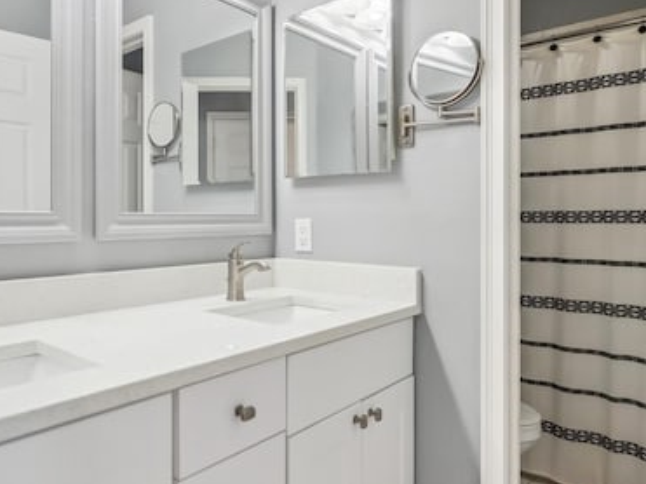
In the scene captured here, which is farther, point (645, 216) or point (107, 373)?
point (645, 216)

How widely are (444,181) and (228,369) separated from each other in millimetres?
875

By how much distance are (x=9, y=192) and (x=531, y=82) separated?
2.13 m

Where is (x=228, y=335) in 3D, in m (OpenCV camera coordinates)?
(-0.20, 0.20, 1.11)

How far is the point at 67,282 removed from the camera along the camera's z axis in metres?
1.26

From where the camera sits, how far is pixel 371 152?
1633mm

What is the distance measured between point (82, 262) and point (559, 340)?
1982mm

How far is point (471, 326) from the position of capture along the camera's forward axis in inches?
60.0

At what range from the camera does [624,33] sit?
219 cm

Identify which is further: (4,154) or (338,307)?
(338,307)

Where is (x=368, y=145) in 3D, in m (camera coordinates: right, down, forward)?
(0.13, -0.30, 1.64)

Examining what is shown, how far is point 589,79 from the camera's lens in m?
2.27

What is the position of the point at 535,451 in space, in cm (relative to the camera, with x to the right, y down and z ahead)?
(90, 91, 245)

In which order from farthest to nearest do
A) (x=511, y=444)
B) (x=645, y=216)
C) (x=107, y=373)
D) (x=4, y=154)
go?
(x=645, y=216), (x=511, y=444), (x=4, y=154), (x=107, y=373)

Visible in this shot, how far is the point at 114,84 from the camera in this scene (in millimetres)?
1366

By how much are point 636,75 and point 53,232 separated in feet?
7.13

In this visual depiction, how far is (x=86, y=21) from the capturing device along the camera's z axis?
131cm

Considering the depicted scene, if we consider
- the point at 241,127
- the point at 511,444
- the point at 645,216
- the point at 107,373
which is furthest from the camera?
the point at 645,216

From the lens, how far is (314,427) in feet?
3.92

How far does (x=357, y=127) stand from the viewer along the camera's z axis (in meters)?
1.66

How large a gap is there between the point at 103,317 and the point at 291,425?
0.54 meters

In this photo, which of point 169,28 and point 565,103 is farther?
point 565,103

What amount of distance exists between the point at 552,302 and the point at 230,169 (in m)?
1.52
